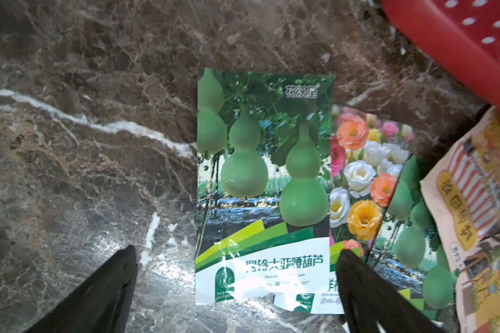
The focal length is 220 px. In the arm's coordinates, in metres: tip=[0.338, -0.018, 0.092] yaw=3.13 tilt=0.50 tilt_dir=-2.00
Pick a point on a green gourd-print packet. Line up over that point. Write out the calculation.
Green gourd-print packet: at (265, 116)
Going straight down, the gripper lands at: (212, 206)
Offset right in the picture: about 0.045 m
Offset up in the picture: about 0.067 m
Picture right, in the arm's axes = (cos(yaw), sin(yaw)) = (cos(3.13), sin(3.13)) = (-1.000, 0.012)
Picture up, in the arm's axes = (-sin(yaw), cos(yaw)) = (-0.012, -1.000)
Move = offset right * picture right + offset up * picture up = 0.045 * (-1.000, 0.012) + 0.067 * (-0.012, -1.000) = (-0.046, -0.066) m
Target = tip + move = (0.338, -0.018) + (-0.046, -0.066) = (0.292, -0.084) m
Distance to move = sqrt((-0.046)^2 + (-0.066)^2) = 0.080 m
Lined up already (within 0.02 m)? 0.080 >= 0.02, so no
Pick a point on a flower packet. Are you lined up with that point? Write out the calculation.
Flower packet: at (372, 141)
Going straight down, the gripper lands at: (212, 206)
Offset right in the picture: about 0.152 m
Offset up in the picture: about 0.046 m
Picture right, in the arm's axes = (cos(yaw), sin(yaw)) = (cos(3.13), sin(3.13)) = (-1.000, 0.012)
Picture up, in the arm's axes = (-sin(yaw), cos(yaw)) = (-0.012, -1.000)
Move = offset right * picture right + offset up * picture up = 0.152 * (-1.000, 0.012) + 0.046 * (-0.012, -1.000) = (-0.153, -0.044) m
Target = tip + move = (0.338, -0.018) + (-0.153, -0.044) = (0.185, -0.062) m
Distance to move = sqrt((-0.153)^2 + (-0.044)^2) = 0.159 m
Lined up (within 0.02 m)? 0.159 >= 0.02, so no
